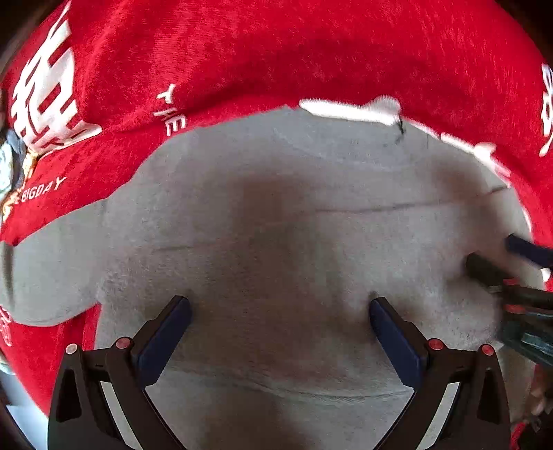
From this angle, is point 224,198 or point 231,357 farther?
point 224,198

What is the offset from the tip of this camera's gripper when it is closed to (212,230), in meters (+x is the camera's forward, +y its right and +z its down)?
(0.008, -0.043, -0.038)

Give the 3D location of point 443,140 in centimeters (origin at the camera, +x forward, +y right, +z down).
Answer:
(19.9, 22.1, -12.7)

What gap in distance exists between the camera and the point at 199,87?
173mm

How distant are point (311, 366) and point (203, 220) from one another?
114 mm

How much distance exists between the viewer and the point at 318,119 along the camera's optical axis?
19.8cm

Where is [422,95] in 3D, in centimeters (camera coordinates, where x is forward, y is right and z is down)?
(14.5, 14.9, -14.3)

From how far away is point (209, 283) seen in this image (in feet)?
0.40

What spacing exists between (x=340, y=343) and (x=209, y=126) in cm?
21.6

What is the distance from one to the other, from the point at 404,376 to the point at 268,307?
80 mm

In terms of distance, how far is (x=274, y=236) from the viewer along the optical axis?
0.13 m

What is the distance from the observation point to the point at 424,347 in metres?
0.06

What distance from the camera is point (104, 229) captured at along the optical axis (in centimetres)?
16.1

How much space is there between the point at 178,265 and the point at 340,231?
10.8cm

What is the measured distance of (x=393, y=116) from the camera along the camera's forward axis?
0.626 feet

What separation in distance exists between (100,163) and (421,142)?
40.4 centimetres

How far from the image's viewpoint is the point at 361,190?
147 mm

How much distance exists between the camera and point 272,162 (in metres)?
0.16

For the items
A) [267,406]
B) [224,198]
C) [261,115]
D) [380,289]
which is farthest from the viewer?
[261,115]

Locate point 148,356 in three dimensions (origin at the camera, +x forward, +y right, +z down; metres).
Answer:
(0.064, -0.052, 0.049)

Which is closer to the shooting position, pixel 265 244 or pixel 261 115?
pixel 265 244

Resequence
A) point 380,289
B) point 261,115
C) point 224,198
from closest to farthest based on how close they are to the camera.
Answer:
1. point 380,289
2. point 224,198
3. point 261,115

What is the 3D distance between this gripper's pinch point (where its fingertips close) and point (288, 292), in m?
0.01

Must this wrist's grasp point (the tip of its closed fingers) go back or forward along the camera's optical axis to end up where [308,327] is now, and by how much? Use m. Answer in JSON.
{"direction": "back", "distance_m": 0.024}

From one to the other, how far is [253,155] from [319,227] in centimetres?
8.1

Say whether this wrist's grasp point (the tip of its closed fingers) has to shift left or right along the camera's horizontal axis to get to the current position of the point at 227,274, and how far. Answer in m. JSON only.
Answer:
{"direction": "left", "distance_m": 0.030}

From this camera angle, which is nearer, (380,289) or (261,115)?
(380,289)
